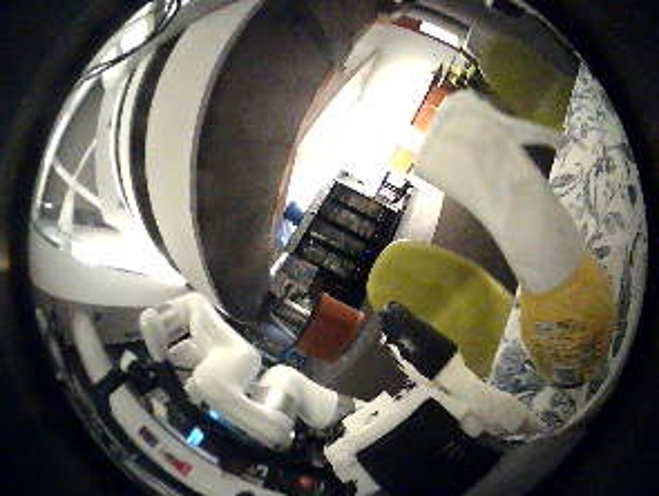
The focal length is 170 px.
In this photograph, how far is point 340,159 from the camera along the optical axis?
14.579 ft

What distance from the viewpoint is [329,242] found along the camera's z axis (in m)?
3.522

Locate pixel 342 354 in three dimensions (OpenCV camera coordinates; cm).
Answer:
(22.5, 192.3, 278.3)

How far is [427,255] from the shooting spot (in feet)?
2.037

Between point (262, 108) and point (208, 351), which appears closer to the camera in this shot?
point (208, 351)

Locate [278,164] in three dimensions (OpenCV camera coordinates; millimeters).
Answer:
(-777, -1247, 2346)

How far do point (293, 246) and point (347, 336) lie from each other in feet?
6.280

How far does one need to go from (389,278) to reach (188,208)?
184.7 cm

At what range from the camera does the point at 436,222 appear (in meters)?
2.025

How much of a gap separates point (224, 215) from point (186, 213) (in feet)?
1.781

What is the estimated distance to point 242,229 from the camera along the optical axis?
2.450 meters

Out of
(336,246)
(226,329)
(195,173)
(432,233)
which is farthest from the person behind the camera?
(336,246)

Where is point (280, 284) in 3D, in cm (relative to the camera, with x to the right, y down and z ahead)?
(-156.6, 117.2, 528.7)

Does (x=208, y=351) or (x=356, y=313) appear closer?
(x=208, y=351)

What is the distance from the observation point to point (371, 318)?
8.206 feet

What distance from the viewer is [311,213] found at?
3.334 m

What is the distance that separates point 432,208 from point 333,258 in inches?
82.25

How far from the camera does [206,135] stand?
107.5cm

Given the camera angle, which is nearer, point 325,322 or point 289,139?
point 289,139

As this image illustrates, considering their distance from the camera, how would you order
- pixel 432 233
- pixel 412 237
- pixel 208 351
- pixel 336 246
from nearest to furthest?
1. pixel 208 351
2. pixel 432 233
3. pixel 412 237
4. pixel 336 246

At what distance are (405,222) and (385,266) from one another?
9.346 ft

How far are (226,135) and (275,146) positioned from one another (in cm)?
87.3

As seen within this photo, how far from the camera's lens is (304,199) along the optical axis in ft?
14.644
